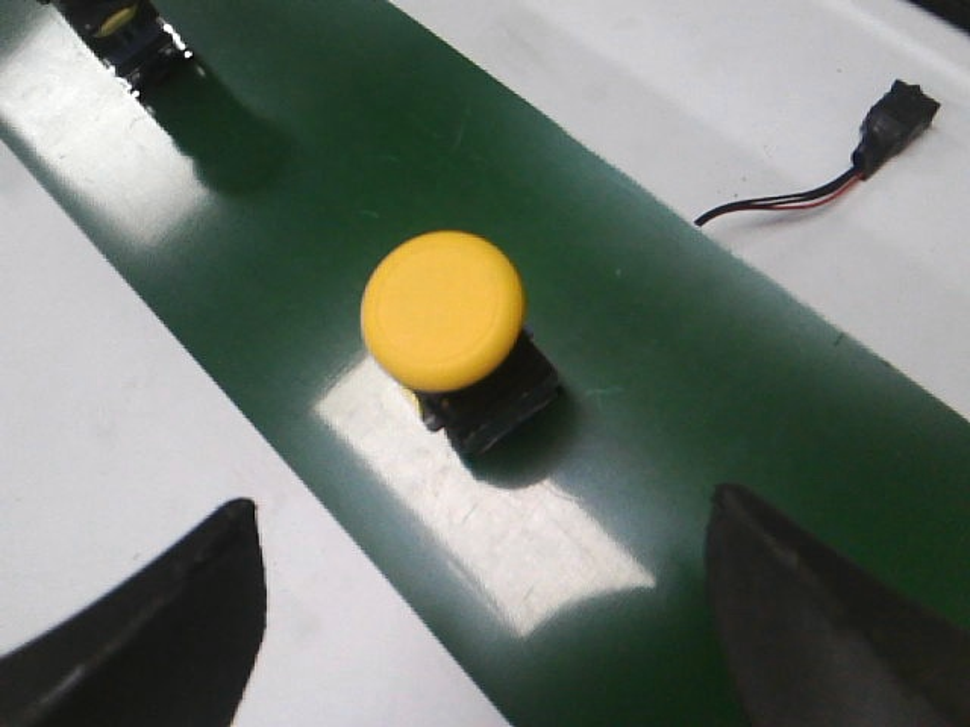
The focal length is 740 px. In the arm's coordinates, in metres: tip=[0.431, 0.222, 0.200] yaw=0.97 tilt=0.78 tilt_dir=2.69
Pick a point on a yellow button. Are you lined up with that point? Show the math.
Yellow button: at (443, 309)
Spot straight below the gripper: (555, 602)
Error right in the image ≈ -0.016 m
Error up in the image ≈ 0.059 m
Image right, in the arm's axes = (cos(yaw), sin(yaw)) = (cos(0.97), sin(0.97)) = (0.565, 0.825)
Image up, in the arm's axes = (-sin(yaw), cos(yaw)) = (-0.825, 0.565)
Move = error right × image right + error up × image up = -0.016 × (0.565, 0.825) + 0.059 × (-0.825, 0.565) = (-0.058, 0.020) m
Target = tip + move = (0.431, 0.222) + (-0.058, 0.020) = (0.373, 0.242) m
Length of the move = √((-0.058)² + 0.020²) = 0.061 m
Lined up (within 0.02 m)? 0.061 ≥ 0.02, so no
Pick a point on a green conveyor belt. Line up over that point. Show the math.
Green conveyor belt: at (335, 137)
Spot straight below the gripper: (555, 602)
Error right in the image ≈ -0.072 m
Error up in the image ≈ 0.167 m
Image right, in the arm's axes = (cos(yaw), sin(yaw)) = (cos(0.97), sin(0.97)) = (0.565, 0.825)
Image up, in the arm's axes = (-sin(yaw), cos(yaw)) = (-0.825, 0.565)
Move = error right × image right + error up × image up = -0.072 × (0.565, 0.825) + 0.167 × (-0.825, 0.565) = (-0.178, 0.035) m
Target = tip + move = (0.431, 0.222) + (-0.178, 0.035) = (0.253, 0.257) m
Length of the move = √((-0.178)² + 0.035²) = 0.181 m
Already lined up (within 0.02 m)? 0.181 ≥ 0.02, so no
